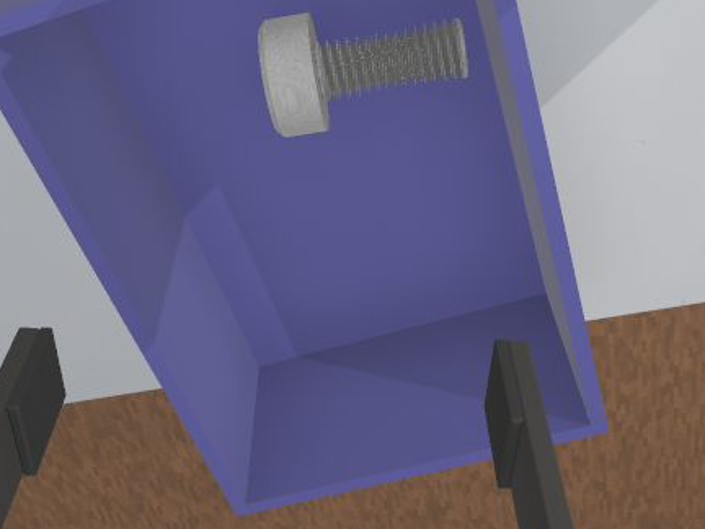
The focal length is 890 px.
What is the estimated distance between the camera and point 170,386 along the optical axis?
0.290 m

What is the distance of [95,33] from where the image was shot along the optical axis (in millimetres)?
301

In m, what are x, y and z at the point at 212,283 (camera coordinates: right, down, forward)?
(-0.055, 0.007, 0.354)

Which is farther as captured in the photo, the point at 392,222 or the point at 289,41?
the point at 392,222

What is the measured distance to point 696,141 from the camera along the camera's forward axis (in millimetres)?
332

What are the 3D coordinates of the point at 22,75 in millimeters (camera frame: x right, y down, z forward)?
(-89, -51, 240)

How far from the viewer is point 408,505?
70.89 inches

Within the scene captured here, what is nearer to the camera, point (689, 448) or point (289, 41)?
point (289, 41)

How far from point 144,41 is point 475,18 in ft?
0.368

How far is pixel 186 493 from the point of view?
5.807 feet

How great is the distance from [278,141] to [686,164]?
0.153 metres

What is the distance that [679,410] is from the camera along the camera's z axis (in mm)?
1668

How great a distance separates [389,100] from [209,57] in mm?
64

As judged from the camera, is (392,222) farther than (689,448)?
No

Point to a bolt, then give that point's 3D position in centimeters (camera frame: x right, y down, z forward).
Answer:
(320,74), at (-1.0, -6.0, 28.1)

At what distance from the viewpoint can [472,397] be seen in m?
0.331

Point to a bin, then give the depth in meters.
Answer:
(305, 244), 0.350 meters

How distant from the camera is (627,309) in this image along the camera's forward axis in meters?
0.376

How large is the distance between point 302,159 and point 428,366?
3.74 inches
